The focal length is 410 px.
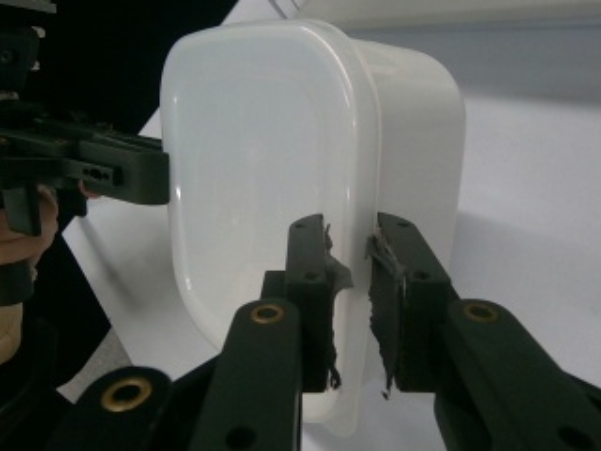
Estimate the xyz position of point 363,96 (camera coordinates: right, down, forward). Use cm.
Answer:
(1.5, -3.0, 9.5)

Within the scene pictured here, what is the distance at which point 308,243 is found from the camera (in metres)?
0.09

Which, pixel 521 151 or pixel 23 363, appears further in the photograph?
pixel 23 363

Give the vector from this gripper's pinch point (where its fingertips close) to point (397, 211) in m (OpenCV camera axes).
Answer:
(0.017, -0.011, 0.015)

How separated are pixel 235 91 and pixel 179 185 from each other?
60mm

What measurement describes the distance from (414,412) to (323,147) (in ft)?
0.39

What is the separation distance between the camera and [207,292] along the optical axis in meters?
0.18

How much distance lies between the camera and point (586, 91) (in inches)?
7.09

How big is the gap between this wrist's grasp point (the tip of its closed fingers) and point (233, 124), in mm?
71

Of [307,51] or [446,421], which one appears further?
[307,51]

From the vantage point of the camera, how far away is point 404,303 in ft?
0.24

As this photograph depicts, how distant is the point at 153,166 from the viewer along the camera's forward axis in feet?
0.59

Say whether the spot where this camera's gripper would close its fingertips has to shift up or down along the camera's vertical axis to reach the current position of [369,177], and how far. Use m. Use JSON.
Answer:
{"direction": "up", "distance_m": 0.018}

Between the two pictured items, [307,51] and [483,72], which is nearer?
[307,51]

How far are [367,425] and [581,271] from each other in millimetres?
105

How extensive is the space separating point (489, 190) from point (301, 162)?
0.11 meters

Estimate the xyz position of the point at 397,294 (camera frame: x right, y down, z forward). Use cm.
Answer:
(1.8, 1.3, 7.7)

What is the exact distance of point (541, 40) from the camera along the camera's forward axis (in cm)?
20.7

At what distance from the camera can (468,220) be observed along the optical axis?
0.19 meters

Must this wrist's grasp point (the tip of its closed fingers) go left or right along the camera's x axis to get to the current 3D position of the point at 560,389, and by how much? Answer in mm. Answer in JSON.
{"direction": "right", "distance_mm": 21}

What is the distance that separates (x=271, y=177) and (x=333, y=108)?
4.6 cm

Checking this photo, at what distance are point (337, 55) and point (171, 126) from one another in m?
0.11

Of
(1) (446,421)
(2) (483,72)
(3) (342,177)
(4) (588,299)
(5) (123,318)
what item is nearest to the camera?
(1) (446,421)

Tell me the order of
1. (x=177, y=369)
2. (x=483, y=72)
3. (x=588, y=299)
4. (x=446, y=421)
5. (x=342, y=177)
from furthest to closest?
(x=177, y=369)
(x=483, y=72)
(x=588, y=299)
(x=342, y=177)
(x=446, y=421)

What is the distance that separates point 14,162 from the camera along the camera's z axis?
0.568ft

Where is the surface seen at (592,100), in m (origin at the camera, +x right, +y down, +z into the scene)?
(0.131, -0.056, 0.176)

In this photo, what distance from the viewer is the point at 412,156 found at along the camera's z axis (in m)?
0.12
